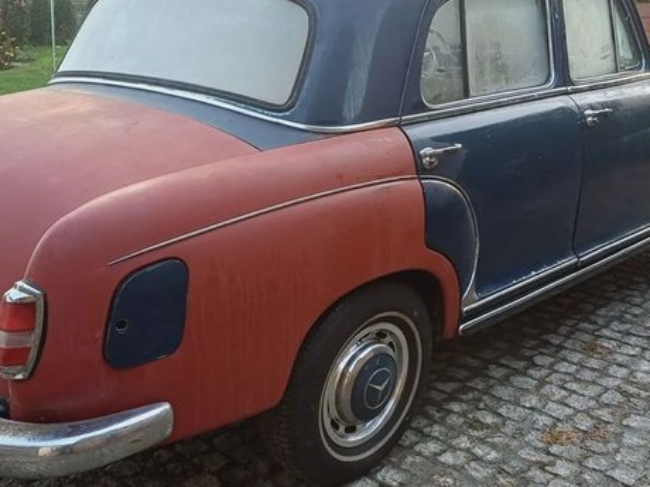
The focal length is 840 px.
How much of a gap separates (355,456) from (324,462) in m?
0.17

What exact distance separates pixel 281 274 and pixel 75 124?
95 centimetres

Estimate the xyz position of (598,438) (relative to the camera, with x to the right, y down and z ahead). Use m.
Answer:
(1.05, 0.75, 3.25)

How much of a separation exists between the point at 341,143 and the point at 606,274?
9.77ft

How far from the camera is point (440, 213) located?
9.63 ft

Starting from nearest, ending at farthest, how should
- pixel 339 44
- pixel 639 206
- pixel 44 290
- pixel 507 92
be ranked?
pixel 44 290, pixel 339 44, pixel 507 92, pixel 639 206

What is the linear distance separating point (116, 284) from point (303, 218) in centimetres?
62

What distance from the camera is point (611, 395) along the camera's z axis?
3587 millimetres

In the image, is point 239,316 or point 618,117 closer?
point 239,316

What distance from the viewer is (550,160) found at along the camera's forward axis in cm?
345

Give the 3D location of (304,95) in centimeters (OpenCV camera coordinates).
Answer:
(-7, -49, 278)

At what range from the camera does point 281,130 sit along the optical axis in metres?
2.74

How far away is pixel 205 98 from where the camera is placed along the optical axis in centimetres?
296

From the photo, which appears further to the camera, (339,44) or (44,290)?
(339,44)

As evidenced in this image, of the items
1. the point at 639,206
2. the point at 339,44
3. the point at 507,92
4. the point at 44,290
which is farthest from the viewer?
the point at 639,206

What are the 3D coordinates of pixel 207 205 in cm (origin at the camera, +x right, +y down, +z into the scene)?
(-32, -10, 226)

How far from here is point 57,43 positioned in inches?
722

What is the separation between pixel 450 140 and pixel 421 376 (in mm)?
872

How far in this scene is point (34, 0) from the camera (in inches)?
719

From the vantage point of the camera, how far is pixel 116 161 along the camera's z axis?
8.16 ft

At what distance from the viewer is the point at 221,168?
7.84ft

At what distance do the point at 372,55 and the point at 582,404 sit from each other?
5.67 feet

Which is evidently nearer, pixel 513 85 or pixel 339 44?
pixel 339 44
